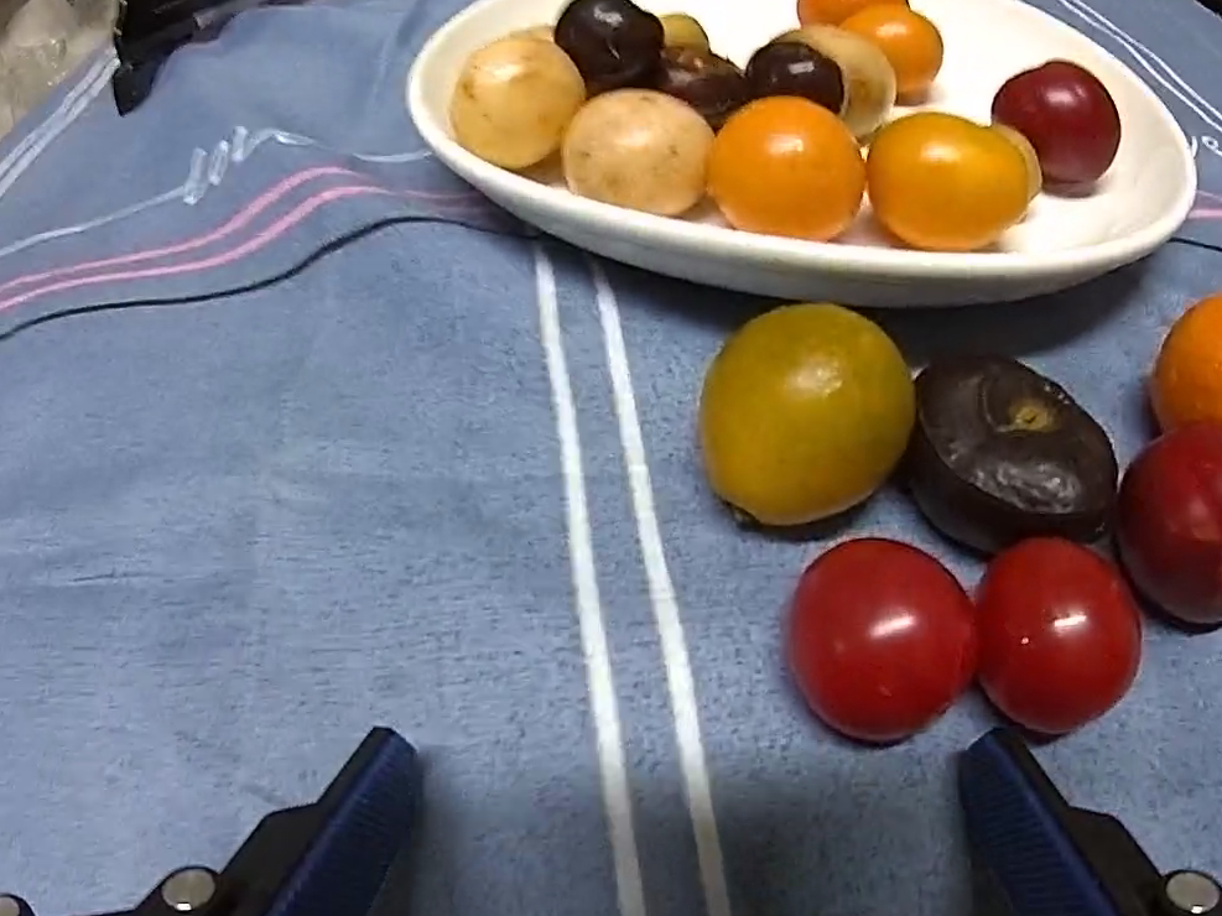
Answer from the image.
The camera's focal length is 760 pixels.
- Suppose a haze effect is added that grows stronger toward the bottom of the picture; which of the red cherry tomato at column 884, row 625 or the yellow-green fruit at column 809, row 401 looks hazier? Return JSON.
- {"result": "the red cherry tomato"}
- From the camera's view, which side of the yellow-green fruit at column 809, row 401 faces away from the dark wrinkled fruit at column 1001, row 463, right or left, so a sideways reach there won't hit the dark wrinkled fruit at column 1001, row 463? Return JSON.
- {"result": "left"}
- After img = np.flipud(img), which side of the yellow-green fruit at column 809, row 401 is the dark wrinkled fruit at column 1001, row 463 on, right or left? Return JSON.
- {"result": "right"}
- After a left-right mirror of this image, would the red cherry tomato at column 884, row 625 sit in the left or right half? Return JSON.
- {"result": "left"}
